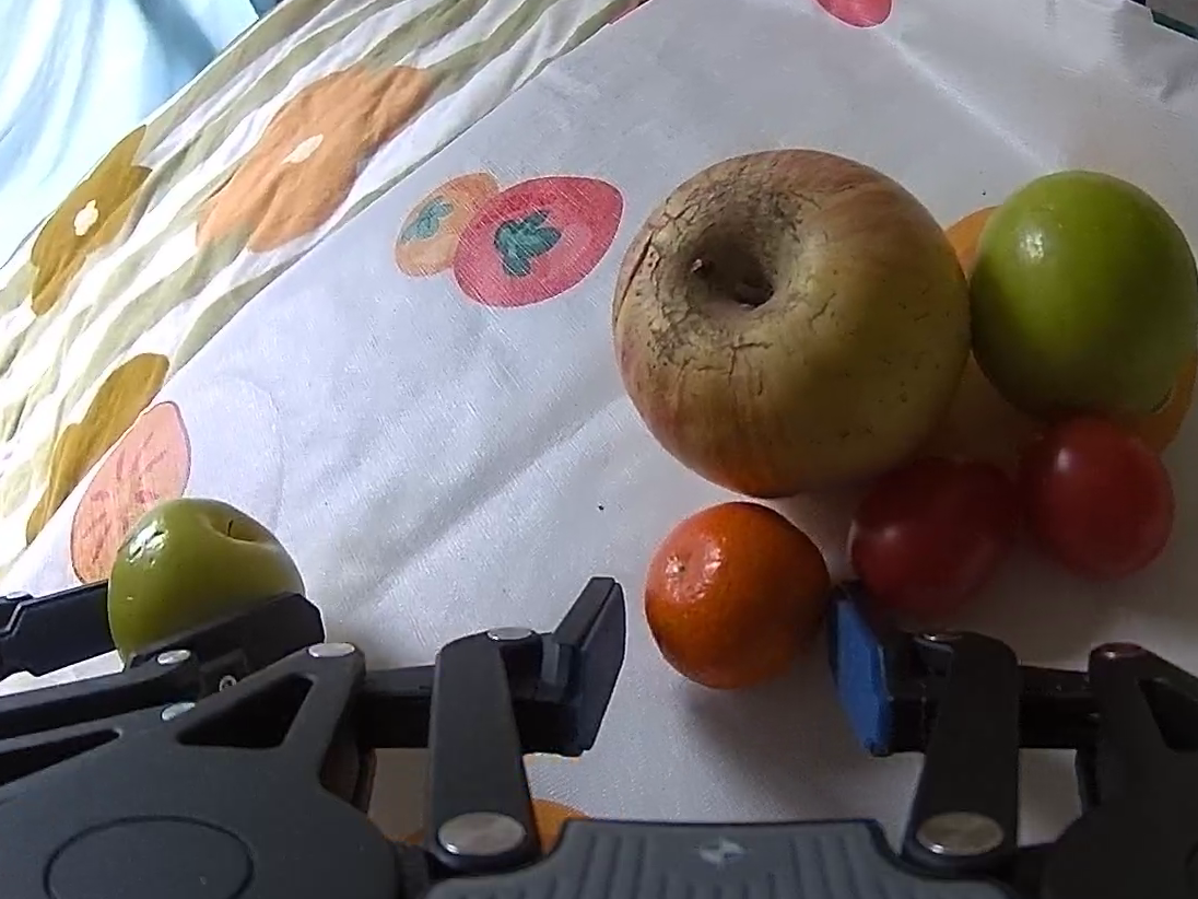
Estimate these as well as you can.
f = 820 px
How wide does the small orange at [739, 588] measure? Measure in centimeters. roughly 3.1 centimeters
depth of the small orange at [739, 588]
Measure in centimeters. Approximately 12.9 centimeters.
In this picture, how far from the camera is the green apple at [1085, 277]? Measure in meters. 0.140 meters or so.
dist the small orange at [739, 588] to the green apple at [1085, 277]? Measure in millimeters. They're about 85 millimeters apart.
